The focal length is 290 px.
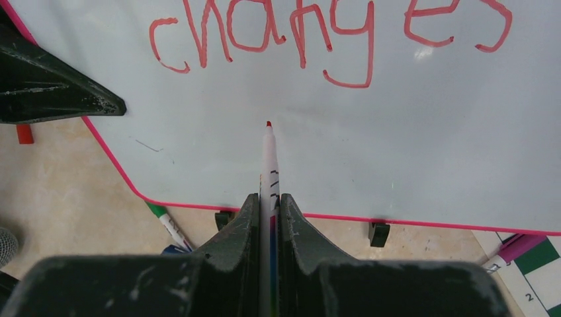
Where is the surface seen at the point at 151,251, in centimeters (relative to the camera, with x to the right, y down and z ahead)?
(-14.7, 10.4, 32.3)

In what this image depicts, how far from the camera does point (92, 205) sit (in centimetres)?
33.3

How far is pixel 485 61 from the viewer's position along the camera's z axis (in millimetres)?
152

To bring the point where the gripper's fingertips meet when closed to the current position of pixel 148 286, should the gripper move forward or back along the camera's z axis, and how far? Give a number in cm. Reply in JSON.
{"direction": "back", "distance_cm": 11.7}

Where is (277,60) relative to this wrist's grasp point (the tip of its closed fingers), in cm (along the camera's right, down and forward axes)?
(0.2, -7.9, 1.8)

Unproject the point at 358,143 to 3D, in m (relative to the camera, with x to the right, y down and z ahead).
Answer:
(0.056, -0.012, 0.206)

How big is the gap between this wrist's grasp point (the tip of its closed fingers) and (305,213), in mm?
137

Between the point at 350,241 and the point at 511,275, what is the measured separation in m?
0.154

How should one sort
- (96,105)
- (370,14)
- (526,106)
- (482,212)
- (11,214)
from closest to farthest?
(370,14)
(526,106)
(96,105)
(482,212)
(11,214)

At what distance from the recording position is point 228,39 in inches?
6.39

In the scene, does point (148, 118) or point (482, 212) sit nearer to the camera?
point (148, 118)

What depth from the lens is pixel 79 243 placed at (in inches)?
13.17

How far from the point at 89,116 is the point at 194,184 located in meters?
0.100

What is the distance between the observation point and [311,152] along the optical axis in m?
0.219

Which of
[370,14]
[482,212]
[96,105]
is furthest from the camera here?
[482,212]

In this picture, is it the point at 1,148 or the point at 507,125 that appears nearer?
the point at 507,125

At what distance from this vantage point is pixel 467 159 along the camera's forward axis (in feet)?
0.665

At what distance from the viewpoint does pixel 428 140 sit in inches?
7.67

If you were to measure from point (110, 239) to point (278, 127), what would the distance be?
0.260 m

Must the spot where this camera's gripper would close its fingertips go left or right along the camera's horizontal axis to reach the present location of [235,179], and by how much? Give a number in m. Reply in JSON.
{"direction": "left", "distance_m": 0.036}

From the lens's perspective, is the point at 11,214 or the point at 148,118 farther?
the point at 11,214

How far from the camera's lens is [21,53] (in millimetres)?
173

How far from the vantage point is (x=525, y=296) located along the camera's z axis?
27.2cm

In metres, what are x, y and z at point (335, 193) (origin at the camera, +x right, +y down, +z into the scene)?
(0.048, 0.029, 0.250)

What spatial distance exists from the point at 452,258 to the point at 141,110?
314 mm

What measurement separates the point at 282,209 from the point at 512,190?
207 millimetres

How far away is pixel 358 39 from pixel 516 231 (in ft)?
0.792
